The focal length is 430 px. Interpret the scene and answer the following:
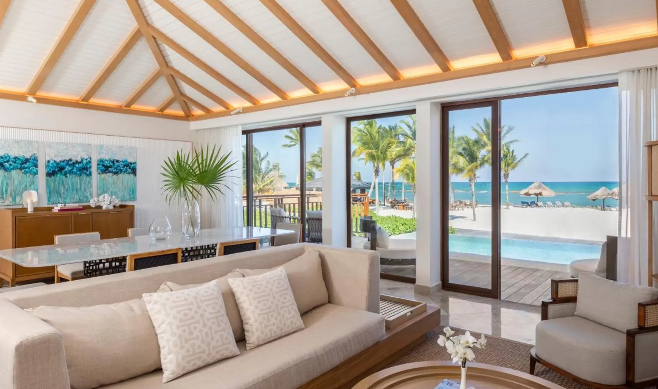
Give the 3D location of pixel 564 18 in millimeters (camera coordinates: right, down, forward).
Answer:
(2020, -1510, 3669)

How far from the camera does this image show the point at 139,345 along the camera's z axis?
1.99 meters

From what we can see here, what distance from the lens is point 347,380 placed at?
255cm

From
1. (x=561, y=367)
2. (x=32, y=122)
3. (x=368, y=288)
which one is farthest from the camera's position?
(x=32, y=122)

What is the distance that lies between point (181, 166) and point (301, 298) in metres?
2.19

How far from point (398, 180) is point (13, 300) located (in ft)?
14.9

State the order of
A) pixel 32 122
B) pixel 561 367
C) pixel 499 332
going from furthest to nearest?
pixel 32 122, pixel 499 332, pixel 561 367

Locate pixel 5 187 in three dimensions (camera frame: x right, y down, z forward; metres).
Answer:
(-4.27, -0.09, 5.84)

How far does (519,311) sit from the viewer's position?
14.2 feet

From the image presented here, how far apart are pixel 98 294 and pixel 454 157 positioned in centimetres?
414

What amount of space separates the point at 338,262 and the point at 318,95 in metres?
3.25

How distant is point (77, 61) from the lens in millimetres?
5736

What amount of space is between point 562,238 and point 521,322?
3.91 feet

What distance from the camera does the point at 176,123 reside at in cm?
772

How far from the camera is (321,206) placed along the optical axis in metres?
6.46

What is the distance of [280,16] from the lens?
14.6 ft

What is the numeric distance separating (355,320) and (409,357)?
701 mm

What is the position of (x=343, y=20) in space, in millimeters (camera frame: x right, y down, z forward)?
(143, -1692, 4251)

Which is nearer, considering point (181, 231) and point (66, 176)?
point (181, 231)

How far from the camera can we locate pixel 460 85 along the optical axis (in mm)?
4680

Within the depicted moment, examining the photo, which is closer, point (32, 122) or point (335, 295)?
point (335, 295)

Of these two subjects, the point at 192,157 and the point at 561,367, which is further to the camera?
the point at 192,157

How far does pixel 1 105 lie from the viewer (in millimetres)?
5829
